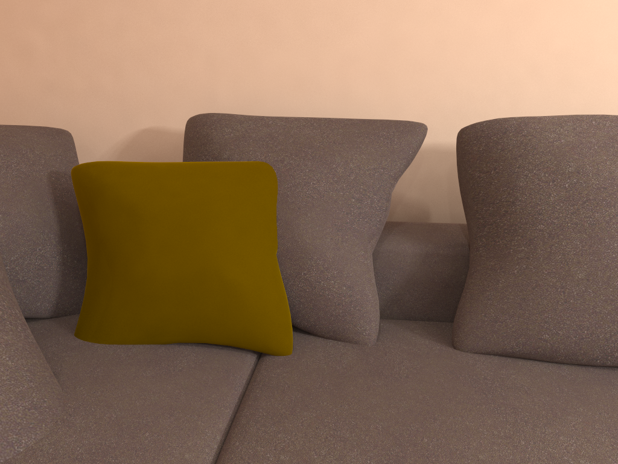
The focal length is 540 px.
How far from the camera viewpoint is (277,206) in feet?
4.63

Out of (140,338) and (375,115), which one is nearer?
(140,338)

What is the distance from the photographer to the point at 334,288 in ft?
4.47

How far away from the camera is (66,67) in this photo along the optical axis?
1925mm

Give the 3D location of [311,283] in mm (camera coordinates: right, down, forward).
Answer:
(5, 132, 1372)

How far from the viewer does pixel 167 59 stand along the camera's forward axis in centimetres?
187

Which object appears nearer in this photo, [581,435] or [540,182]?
[581,435]

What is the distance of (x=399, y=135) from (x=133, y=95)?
1.01 metres

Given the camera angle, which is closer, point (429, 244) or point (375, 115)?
point (429, 244)

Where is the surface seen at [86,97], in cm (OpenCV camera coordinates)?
(-81, -49, 195)

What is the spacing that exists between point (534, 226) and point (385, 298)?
465 mm

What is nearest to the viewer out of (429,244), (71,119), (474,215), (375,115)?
(474,215)

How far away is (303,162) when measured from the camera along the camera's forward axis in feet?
4.73

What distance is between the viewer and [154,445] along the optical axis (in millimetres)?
968

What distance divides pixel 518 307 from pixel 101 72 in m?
1.59

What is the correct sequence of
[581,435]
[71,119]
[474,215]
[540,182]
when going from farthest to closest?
[71,119]
[474,215]
[540,182]
[581,435]

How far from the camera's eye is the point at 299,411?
1075 mm

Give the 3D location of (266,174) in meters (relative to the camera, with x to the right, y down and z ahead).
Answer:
(-0.11, -0.15, 1.43)

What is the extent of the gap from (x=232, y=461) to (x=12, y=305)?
23.7 inches

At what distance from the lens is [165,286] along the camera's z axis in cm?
127

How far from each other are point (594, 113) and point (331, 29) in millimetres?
913

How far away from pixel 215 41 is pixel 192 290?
975 millimetres

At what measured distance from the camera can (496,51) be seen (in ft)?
5.73
